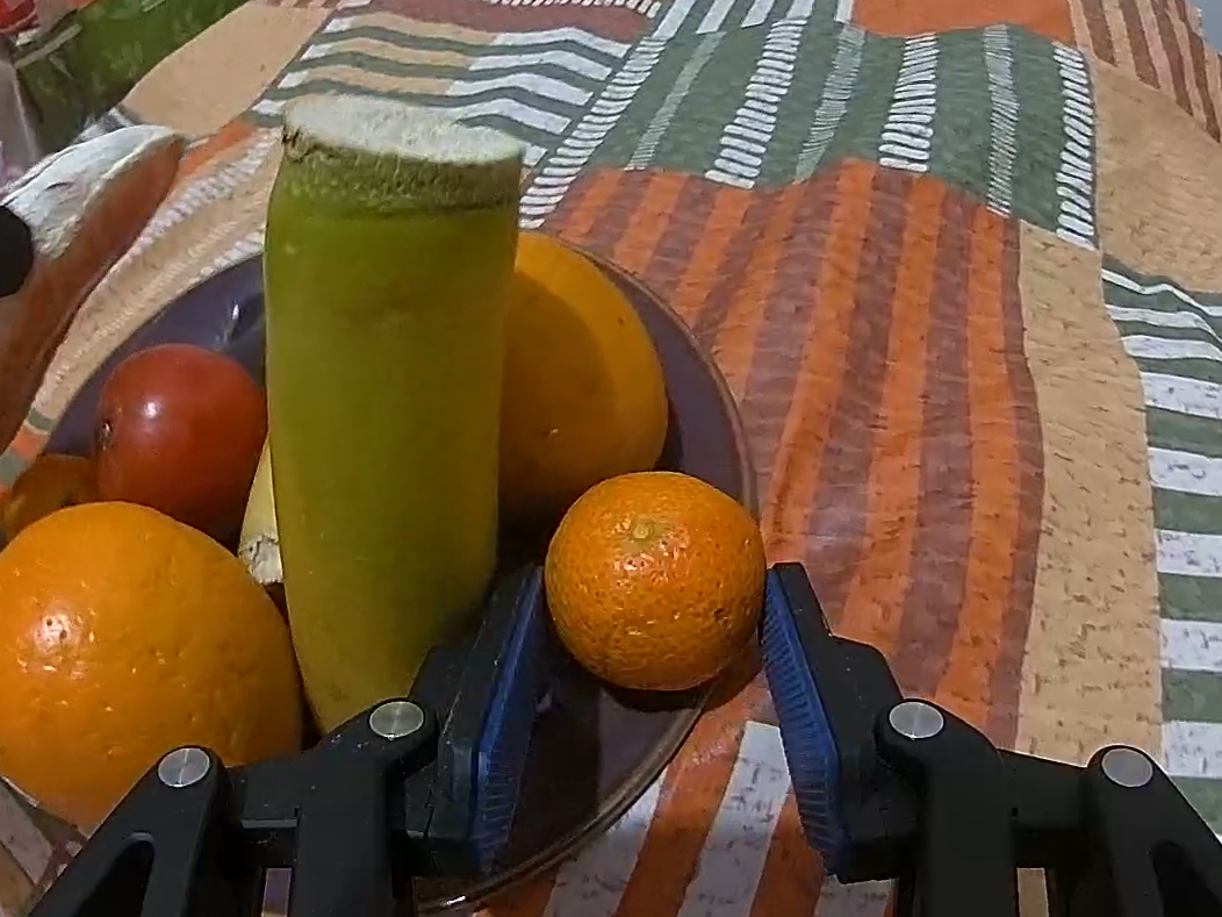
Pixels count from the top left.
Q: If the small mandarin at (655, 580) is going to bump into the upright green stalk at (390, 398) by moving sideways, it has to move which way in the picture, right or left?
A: left
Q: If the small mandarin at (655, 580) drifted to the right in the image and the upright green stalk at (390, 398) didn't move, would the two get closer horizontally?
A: no
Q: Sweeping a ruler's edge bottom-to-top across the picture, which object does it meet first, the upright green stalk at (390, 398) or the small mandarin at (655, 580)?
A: the small mandarin
